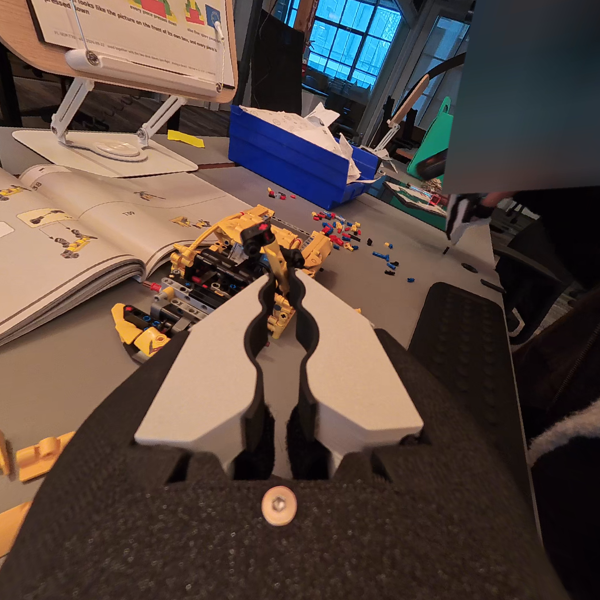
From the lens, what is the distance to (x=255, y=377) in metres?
0.078

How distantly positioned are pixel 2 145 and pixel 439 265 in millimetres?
696

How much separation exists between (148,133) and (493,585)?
0.649 m

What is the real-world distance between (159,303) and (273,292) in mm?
129

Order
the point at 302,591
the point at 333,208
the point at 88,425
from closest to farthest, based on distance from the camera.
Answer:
the point at 302,591 < the point at 88,425 < the point at 333,208

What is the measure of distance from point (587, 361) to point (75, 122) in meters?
2.788

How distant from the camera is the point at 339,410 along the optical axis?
70 mm

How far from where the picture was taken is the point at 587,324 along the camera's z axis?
0.316 meters

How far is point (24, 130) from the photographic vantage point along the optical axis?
1.372 ft

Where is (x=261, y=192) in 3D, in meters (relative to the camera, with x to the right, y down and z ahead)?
(-0.073, -0.203, 0.555)

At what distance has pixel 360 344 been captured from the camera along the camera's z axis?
0.091 metres

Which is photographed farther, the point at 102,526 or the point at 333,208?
the point at 333,208

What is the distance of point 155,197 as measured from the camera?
0.392m

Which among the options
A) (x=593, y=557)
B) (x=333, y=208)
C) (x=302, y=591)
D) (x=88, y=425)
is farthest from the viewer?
(x=333, y=208)

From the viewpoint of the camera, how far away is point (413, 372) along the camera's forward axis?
8.1cm

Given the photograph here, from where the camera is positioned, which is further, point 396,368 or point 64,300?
point 64,300

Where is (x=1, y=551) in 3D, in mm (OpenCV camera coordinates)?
(-123, 104, 115)

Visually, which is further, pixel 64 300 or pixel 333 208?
pixel 333 208

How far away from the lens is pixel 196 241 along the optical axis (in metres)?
0.252

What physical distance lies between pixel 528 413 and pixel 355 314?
0.321m

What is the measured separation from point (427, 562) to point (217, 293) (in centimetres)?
22.9

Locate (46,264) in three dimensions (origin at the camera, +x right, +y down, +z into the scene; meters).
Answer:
(-0.187, -0.026, 0.208)

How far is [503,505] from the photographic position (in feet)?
0.180
